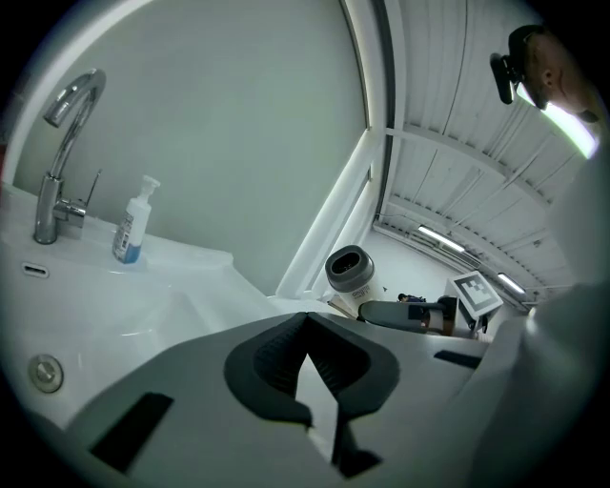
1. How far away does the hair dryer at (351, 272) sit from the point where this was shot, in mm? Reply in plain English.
I'd say 165 millimetres.
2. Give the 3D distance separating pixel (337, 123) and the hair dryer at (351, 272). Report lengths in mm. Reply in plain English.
Close to 1204 millimetres.
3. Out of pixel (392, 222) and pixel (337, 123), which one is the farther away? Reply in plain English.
Pixel (392, 222), by depth.
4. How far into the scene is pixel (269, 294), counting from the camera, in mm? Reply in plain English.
The depth is 1113 millimetres.
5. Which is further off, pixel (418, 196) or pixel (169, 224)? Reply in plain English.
Pixel (418, 196), I'd say.
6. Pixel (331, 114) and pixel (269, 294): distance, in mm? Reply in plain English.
I'd say 1408 millimetres.
